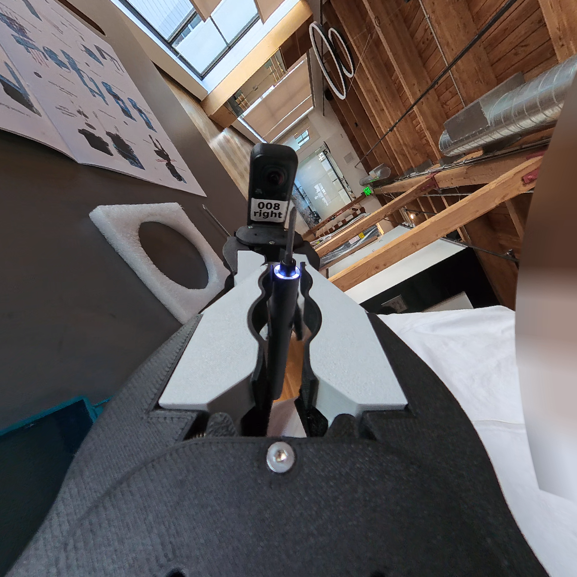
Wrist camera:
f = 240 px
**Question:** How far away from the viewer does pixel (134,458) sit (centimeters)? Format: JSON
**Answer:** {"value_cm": 5}

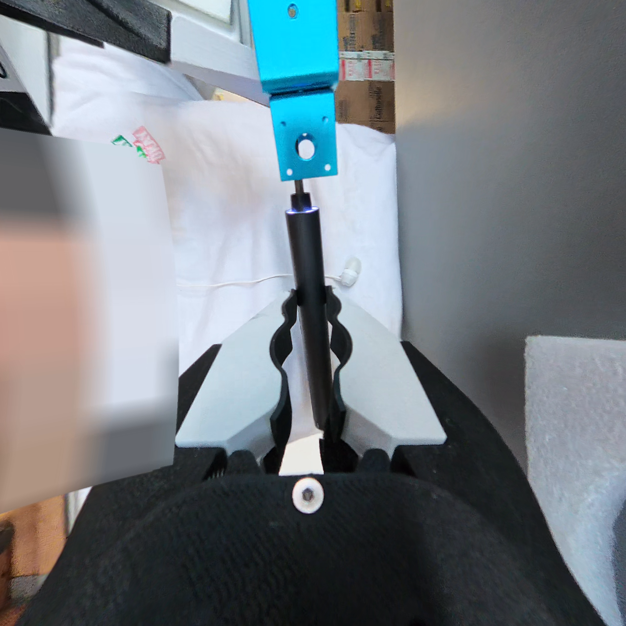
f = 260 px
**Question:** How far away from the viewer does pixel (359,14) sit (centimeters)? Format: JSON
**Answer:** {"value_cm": 230}

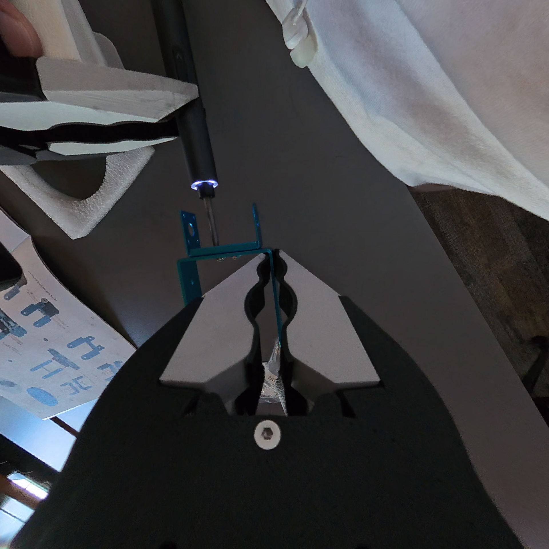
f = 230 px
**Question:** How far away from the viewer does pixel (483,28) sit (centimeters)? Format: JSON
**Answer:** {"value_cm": 6}

